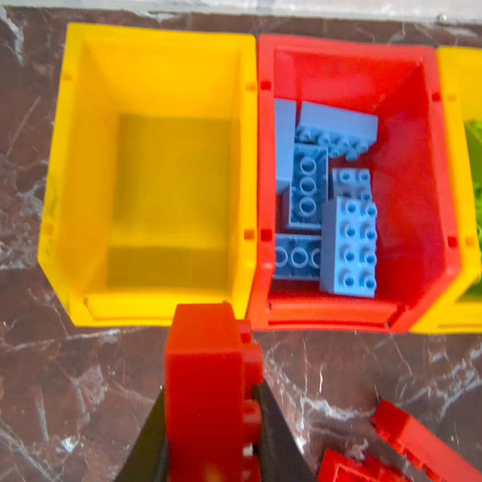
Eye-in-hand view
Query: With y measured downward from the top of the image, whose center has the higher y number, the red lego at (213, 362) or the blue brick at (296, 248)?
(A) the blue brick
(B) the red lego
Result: (B) the red lego
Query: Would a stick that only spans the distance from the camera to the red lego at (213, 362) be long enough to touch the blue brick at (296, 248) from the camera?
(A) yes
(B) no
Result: (B) no
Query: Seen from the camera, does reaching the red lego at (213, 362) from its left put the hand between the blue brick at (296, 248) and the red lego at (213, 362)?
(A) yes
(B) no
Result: (B) no
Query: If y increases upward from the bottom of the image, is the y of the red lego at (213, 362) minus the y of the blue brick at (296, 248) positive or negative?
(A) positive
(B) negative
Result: (B) negative
